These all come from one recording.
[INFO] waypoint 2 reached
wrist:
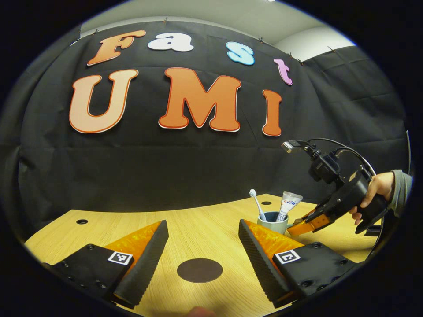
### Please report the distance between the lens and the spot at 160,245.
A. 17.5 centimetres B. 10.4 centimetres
B

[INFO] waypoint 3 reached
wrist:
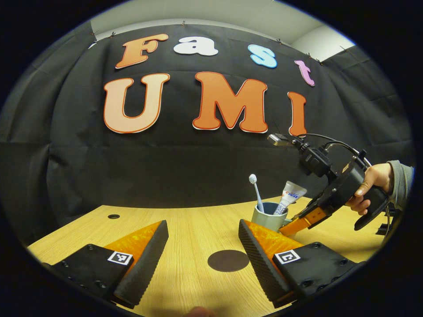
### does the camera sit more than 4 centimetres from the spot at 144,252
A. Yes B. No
A

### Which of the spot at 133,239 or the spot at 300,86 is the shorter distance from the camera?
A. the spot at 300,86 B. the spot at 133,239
B

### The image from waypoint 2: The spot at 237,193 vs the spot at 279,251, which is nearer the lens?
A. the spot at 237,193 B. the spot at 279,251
B

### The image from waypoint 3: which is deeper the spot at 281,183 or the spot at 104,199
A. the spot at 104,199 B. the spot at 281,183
B

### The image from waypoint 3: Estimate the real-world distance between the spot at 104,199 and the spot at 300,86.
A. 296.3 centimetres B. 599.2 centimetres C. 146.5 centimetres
C

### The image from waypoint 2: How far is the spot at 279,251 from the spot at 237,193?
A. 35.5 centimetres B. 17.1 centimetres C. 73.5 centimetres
C

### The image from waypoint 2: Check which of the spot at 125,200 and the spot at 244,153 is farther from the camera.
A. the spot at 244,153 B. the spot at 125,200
A

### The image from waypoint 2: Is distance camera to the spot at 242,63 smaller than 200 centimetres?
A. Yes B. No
A

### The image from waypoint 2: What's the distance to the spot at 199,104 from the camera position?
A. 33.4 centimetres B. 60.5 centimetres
B

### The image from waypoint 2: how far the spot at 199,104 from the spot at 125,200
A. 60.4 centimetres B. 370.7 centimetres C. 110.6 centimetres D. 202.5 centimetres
A

